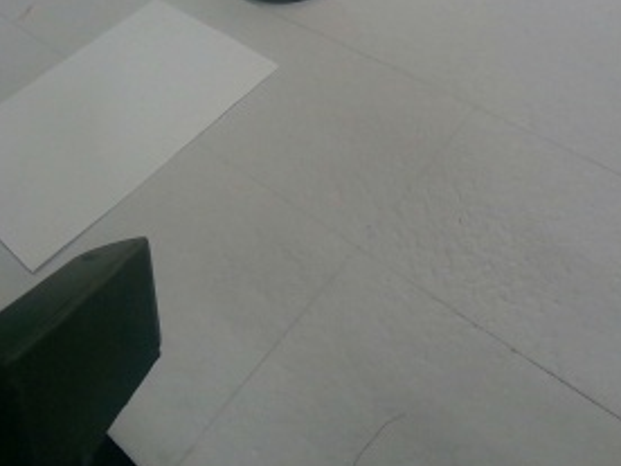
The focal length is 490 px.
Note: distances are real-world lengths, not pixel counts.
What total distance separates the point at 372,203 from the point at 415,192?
0.062 feet

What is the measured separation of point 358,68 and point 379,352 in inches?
5.69

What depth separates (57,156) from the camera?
0.24 meters

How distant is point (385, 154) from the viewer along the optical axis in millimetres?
216

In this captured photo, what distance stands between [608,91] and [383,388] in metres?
0.17

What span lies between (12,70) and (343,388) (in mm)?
252

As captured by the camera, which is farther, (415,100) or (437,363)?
(415,100)

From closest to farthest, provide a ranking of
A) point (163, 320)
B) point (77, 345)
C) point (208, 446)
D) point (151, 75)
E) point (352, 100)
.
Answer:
1. point (77, 345)
2. point (208, 446)
3. point (163, 320)
4. point (352, 100)
5. point (151, 75)

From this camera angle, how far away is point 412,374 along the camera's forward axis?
0.17 m

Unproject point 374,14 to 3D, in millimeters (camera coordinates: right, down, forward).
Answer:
(36, -120, 264)

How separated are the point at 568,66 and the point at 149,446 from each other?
243 mm

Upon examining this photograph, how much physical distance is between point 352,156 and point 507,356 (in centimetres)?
10.6

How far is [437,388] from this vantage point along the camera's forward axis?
16.4cm

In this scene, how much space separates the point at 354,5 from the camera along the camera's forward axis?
270 millimetres

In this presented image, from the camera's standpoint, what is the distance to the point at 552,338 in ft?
0.54

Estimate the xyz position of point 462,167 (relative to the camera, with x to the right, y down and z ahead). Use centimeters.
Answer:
(6.6, -2.8, 20.7)

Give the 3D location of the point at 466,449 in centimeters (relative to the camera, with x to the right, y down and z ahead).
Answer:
(5.0, 6.9, 15.4)

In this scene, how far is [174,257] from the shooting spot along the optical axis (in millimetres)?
206

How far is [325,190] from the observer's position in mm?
211

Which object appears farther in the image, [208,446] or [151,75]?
[151,75]

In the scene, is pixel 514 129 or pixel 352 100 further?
pixel 352 100

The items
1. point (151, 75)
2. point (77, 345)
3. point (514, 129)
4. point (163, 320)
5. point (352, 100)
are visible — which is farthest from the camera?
point (151, 75)

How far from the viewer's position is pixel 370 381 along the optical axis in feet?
0.56
